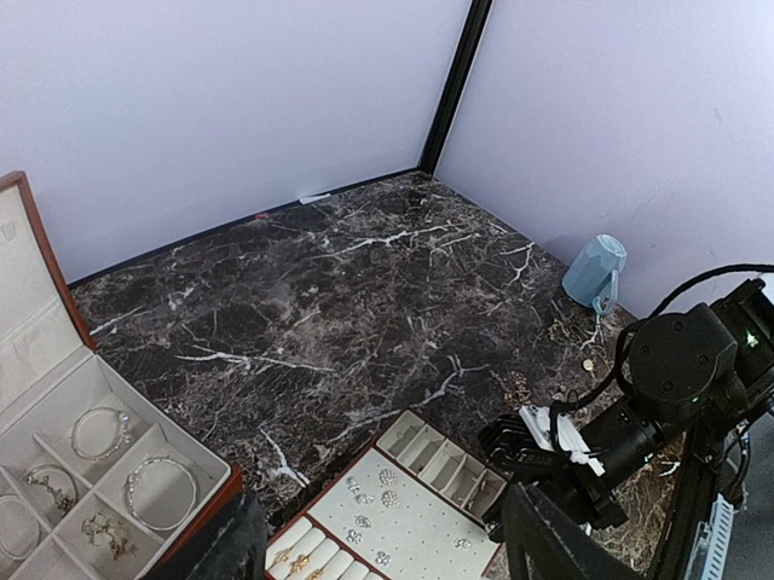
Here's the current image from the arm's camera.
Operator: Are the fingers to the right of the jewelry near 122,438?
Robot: yes
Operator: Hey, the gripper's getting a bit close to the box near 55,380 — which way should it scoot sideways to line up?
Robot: left
